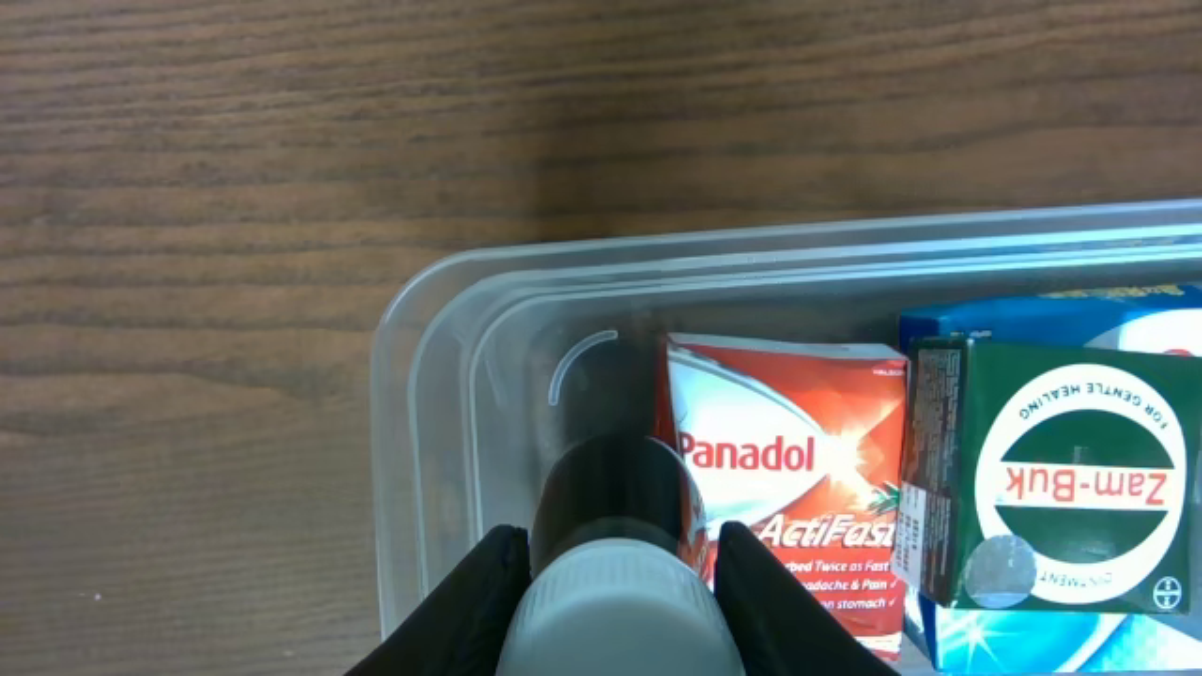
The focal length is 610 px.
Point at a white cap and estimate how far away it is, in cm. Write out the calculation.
Location: (620, 613)
Edges: (519, 607), (718, 607)
Apparent size = 718 - 519 = 199 px
Real size ~ 2.5 cm
Depth = focal length * real size / apparent size = 610 * 2.5 / 199 = 7.7 cm
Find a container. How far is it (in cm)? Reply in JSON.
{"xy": [519, 331], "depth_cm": 19.6}
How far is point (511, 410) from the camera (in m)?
0.20
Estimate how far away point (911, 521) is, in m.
0.15
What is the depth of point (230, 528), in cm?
19.9
